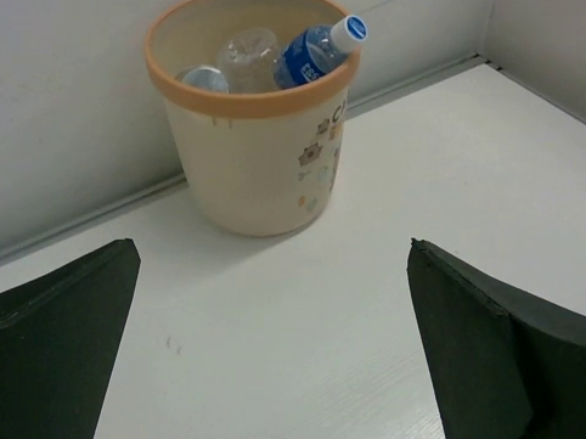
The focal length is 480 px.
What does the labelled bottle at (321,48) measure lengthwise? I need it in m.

0.108 meters

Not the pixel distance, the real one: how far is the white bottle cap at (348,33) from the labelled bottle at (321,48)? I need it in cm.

3.5 centimeters

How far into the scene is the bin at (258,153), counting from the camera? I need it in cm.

51.8 centimeters

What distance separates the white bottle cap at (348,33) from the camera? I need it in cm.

46.6 centimeters

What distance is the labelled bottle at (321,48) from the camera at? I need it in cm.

49.1 centimeters

